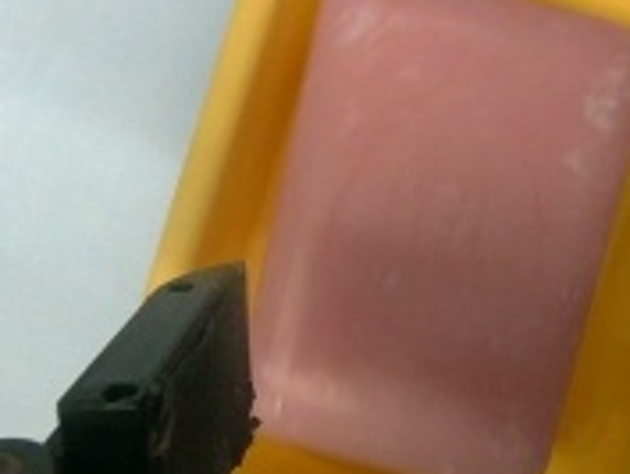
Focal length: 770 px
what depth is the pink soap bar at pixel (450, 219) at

11.5 cm

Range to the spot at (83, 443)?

7.0 cm

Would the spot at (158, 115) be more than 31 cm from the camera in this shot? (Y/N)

N

